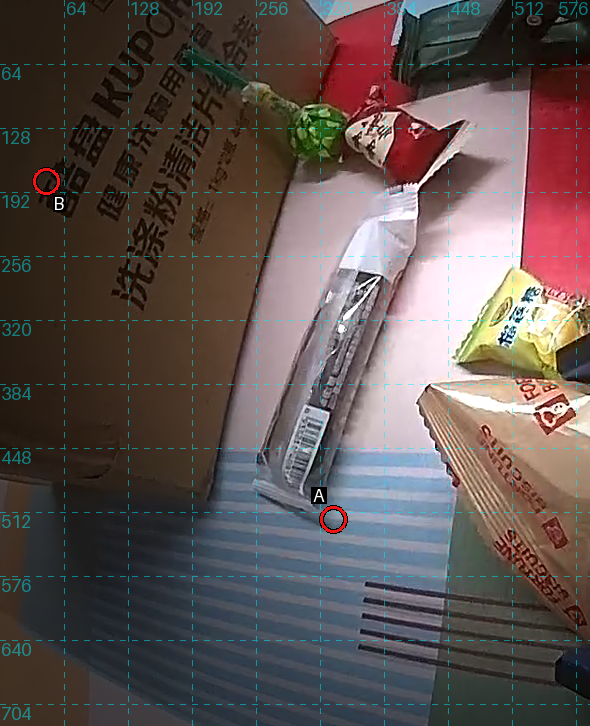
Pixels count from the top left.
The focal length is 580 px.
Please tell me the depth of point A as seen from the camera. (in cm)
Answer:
The camera is 16.5 cm from point A.
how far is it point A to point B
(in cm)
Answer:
That's roughly 13.2 cm.
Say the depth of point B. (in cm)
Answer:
15.0 cm, roughly.
